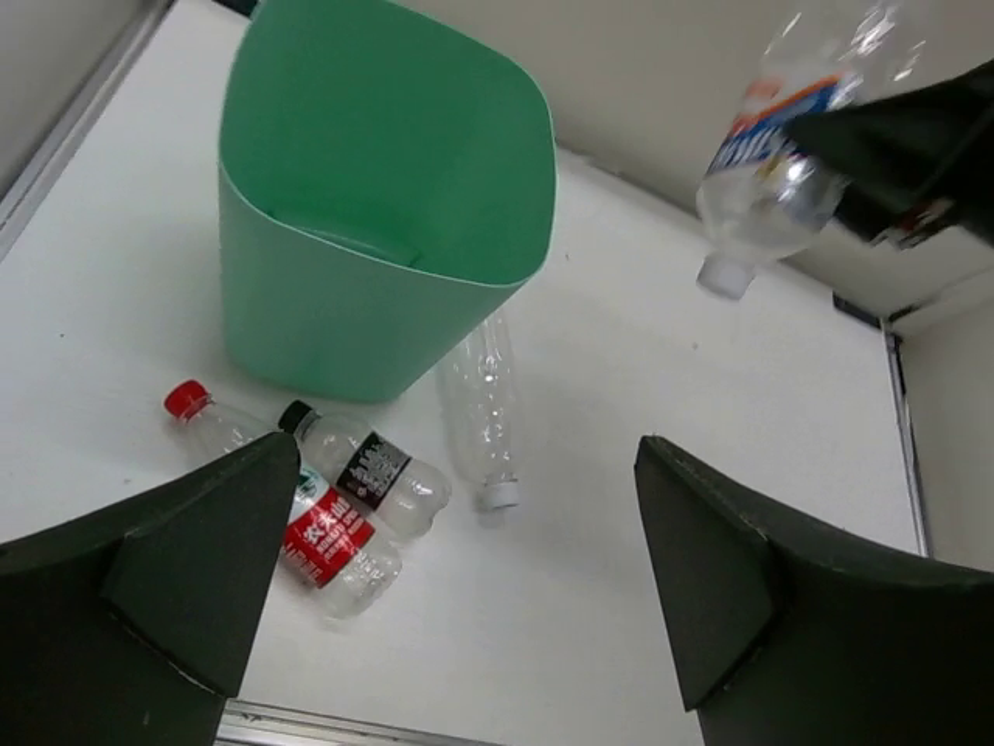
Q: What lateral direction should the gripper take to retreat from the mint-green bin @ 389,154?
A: right
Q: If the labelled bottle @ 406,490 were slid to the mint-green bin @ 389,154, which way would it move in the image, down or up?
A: up
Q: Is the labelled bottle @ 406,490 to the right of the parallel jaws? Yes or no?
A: no
